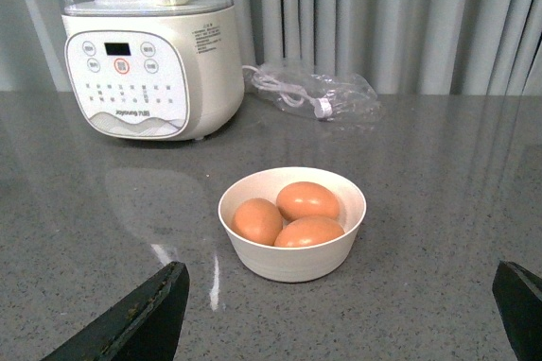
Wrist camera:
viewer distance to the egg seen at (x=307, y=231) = 0.279m
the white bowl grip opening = 0.108m
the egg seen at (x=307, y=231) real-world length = 0.050m
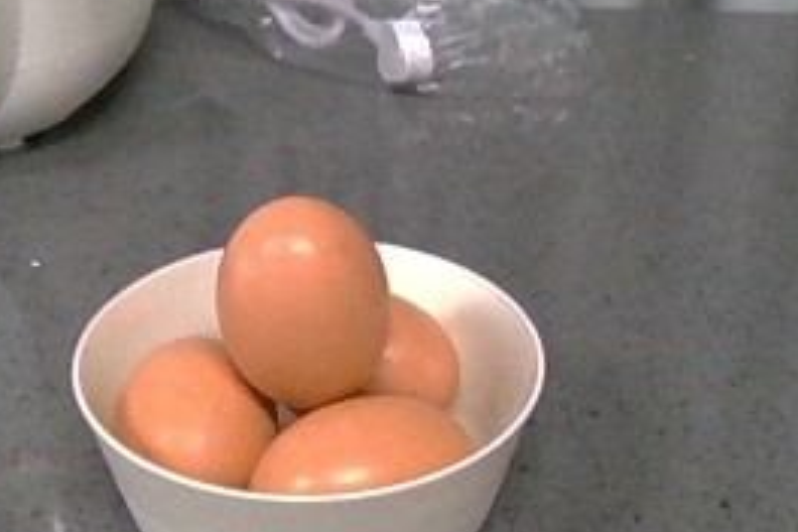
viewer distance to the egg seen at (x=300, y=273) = 0.282m
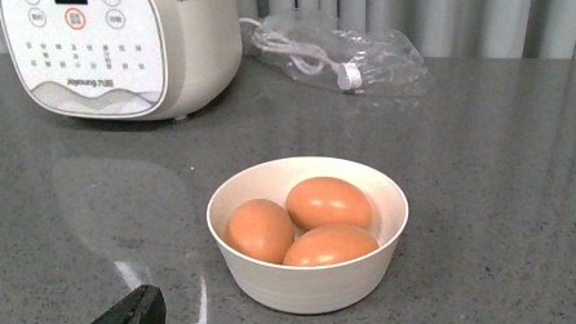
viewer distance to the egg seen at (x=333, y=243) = 0.279m
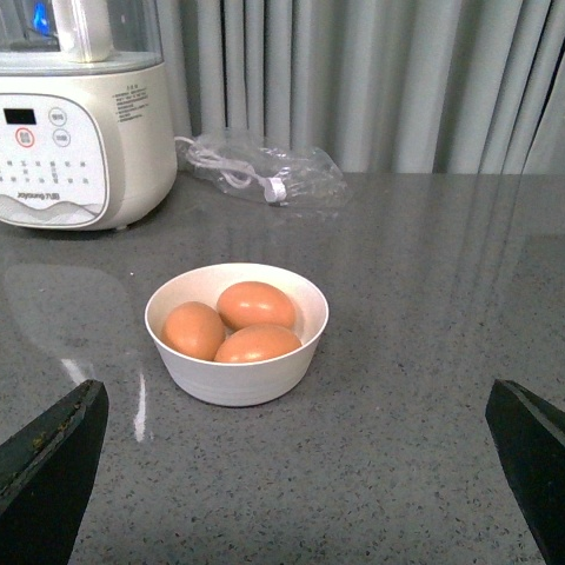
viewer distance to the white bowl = 0.274m
